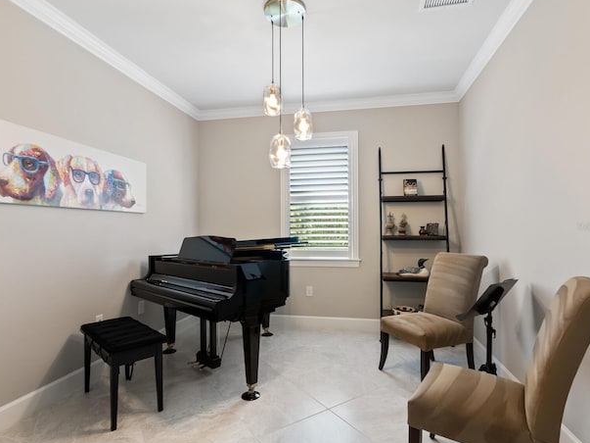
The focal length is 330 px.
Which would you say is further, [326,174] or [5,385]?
[326,174]

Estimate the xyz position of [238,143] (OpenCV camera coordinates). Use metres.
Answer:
(-0.71, -0.98, 4.20)

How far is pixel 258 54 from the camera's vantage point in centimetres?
287

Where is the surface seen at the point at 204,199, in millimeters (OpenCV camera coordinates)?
(-1172, -282, 4310)

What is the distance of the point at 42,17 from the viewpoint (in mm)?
2275

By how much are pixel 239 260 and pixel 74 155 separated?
1435 mm

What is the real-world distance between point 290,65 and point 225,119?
4.80ft

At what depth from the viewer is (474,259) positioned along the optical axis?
2594mm

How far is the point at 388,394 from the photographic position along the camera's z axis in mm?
2344

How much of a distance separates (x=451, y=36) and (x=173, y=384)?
136 inches

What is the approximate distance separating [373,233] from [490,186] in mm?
1361

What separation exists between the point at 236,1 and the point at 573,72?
1989mm

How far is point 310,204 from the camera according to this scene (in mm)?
4028

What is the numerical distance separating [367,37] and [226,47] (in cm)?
114

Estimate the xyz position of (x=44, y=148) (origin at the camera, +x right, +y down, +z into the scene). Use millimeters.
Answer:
(-1682, -489, 2271)

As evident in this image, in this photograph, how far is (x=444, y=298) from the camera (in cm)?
271

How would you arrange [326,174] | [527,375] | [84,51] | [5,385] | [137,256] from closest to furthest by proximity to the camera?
[527,375] → [5,385] → [84,51] → [137,256] → [326,174]

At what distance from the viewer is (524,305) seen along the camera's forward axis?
7.00 ft

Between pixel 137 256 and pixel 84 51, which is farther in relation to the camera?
pixel 137 256

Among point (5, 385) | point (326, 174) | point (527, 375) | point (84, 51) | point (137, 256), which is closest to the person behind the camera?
point (527, 375)

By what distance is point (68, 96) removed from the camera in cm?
248

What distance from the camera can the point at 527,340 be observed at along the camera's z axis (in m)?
2.10

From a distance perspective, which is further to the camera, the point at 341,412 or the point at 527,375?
the point at 341,412
